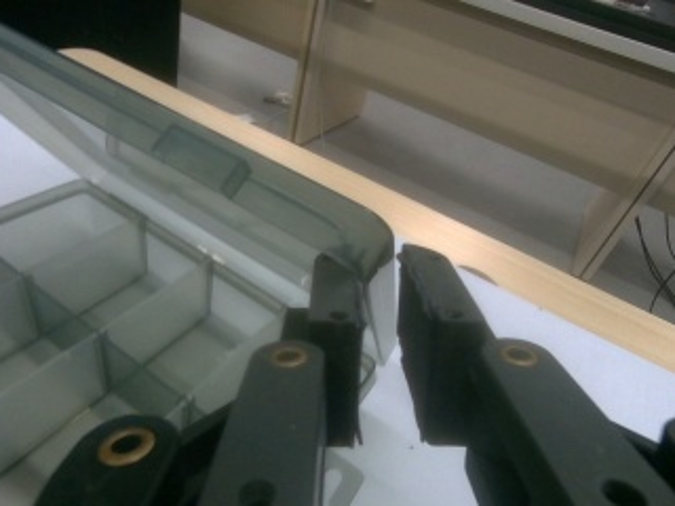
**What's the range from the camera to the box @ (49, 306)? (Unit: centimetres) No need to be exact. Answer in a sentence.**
From the viewpoint of this photo, the box @ (49, 306) is 20 centimetres away.

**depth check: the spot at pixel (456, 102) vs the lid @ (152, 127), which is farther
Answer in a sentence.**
Of the spot at pixel (456, 102) and the lid @ (152, 127), the more remote from the camera is the spot at pixel (456, 102).

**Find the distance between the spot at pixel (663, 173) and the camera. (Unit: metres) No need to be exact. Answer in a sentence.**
The spot at pixel (663, 173) sits 1.33 metres from the camera.

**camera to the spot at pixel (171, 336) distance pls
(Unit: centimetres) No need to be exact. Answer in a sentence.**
The camera sees the spot at pixel (171, 336) at a depth of 23 centimetres.

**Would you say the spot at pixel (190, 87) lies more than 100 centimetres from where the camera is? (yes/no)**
yes

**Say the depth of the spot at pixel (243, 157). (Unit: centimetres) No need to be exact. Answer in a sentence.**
The range from the camera to the spot at pixel (243, 157) is 11 centimetres.

